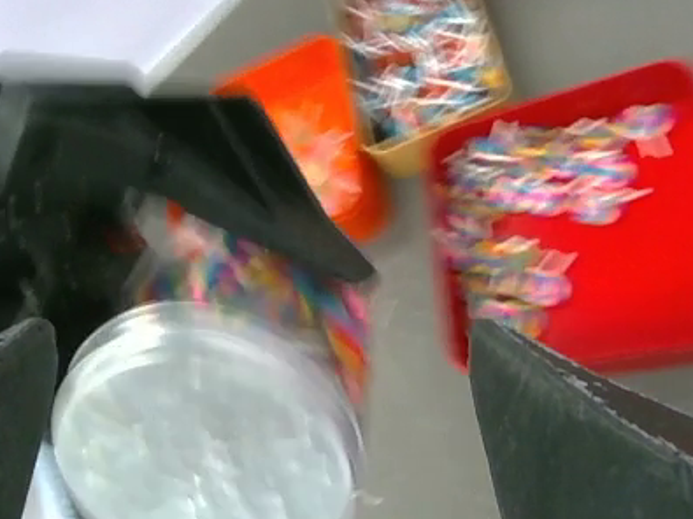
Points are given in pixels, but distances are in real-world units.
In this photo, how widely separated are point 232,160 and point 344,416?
8.8cm

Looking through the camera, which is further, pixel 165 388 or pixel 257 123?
pixel 257 123

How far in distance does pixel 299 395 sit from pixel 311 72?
0.529 meters

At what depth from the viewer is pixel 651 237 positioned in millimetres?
480

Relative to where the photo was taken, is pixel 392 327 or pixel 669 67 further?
pixel 392 327

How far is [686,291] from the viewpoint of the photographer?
46.0cm

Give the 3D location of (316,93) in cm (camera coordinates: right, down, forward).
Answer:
(-2.9, -15.9, 65.5)

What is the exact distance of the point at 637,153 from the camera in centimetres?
50.0

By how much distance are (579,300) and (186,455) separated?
0.367 meters

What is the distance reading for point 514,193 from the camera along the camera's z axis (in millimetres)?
524

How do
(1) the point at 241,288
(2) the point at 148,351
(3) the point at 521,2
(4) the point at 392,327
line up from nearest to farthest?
1. (2) the point at 148,351
2. (1) the point at 241,288
3. (4) the point at 392,327
4. (3) the point at 521,2

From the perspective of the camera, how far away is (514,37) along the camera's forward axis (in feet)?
1.925

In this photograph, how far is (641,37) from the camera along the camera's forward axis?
0.537 metres

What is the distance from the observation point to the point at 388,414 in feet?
1.725

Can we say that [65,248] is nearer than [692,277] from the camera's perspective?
Yes

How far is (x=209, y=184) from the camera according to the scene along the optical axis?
0.190 meters

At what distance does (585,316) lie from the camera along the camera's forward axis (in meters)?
0.483

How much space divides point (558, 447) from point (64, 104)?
5.09 inches

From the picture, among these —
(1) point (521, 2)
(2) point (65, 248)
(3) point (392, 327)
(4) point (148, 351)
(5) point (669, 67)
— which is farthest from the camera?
(1) point (521, 2)

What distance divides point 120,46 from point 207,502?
77.3 cm

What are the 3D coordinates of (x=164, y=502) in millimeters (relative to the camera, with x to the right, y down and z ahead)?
(-51, 68, 190)

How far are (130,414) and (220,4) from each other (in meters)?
0.773

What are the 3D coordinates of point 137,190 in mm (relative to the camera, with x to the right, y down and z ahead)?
(-57, -19, 183)
